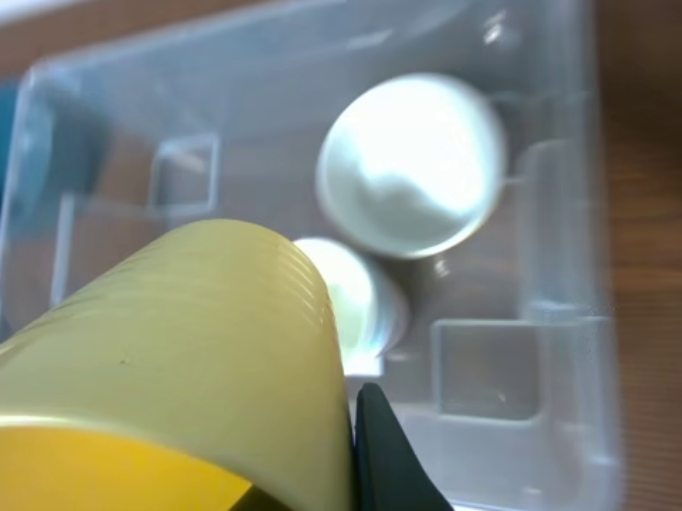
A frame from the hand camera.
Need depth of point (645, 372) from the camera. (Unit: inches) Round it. Maybe 12 in.
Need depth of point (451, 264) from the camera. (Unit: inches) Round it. Maybe 14 in.
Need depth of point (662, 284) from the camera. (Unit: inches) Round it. Maybe 12 in.
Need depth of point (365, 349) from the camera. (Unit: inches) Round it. Maybe 10 in.
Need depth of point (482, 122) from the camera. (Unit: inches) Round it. Maybe 11 in.
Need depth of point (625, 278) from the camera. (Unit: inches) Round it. Maybe 12 in.
